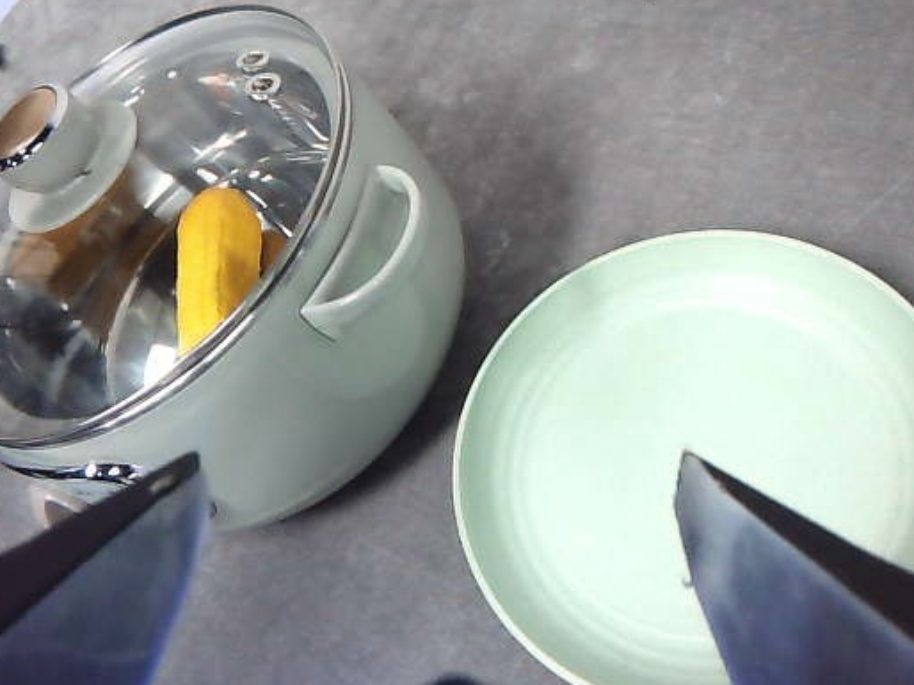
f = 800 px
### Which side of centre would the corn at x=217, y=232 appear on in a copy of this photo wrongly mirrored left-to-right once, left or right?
right

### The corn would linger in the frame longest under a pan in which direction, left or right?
left

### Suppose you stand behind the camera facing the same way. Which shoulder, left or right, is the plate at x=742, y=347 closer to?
right

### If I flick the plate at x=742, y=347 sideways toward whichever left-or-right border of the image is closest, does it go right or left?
right

